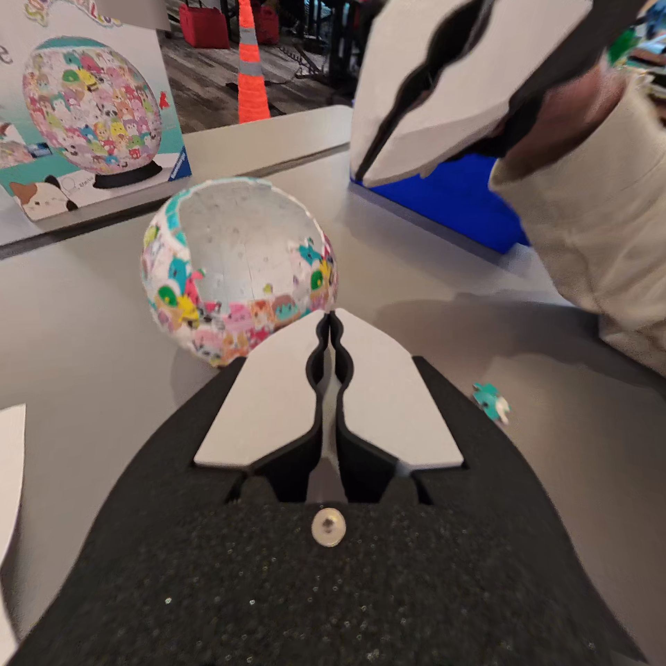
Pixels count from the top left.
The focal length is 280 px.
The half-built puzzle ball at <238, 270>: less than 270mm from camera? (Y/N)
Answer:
Y
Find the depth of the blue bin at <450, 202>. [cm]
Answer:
38.2cm
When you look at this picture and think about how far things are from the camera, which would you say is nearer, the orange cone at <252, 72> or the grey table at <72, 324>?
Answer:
the grey table
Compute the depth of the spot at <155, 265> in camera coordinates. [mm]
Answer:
145mm
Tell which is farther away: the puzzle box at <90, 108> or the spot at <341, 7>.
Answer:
the spot at <341, 7>
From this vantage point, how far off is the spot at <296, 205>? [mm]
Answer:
169mm
